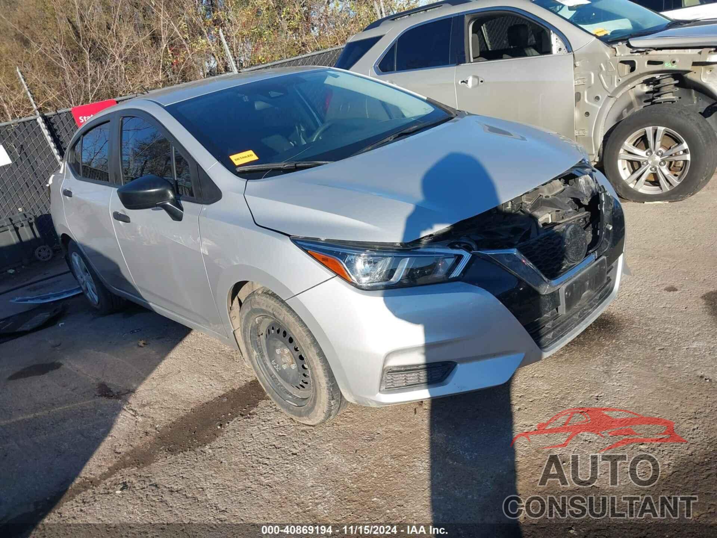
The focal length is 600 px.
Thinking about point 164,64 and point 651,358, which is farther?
point 164,64

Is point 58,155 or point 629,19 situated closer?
point 629,19

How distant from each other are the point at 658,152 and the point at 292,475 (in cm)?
411

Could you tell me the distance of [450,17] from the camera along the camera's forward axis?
241 inches

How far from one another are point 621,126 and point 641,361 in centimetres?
276

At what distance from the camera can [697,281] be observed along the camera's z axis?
386cm

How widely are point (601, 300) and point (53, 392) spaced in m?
3.60

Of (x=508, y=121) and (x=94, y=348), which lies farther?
(x=94, y=348)

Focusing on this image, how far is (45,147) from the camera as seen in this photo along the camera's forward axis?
9.09 metres

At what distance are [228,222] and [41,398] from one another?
2.15 m

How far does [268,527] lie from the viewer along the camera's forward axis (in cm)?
255

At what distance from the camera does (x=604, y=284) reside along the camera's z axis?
3.09 meters

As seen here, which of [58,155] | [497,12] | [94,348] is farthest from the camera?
[58,155]

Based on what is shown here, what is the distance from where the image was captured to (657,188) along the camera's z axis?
17.0 ft

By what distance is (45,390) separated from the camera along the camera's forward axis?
4195mm

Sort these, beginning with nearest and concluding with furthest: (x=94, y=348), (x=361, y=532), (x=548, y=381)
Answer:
(x=361, y=532)
(x=548, y=381)
(x=94, y=348)

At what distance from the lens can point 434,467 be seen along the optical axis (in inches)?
105

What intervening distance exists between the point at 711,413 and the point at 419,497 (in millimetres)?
1362

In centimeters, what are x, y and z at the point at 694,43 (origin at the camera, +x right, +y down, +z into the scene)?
(263, -176, 469)

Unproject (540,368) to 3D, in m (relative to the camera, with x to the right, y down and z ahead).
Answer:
(1.00, 0.55, 3.28)

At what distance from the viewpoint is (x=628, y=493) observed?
7.67ft

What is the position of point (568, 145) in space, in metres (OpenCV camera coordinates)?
(1.20, -0.70, 3.40)

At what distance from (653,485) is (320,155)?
2238mm
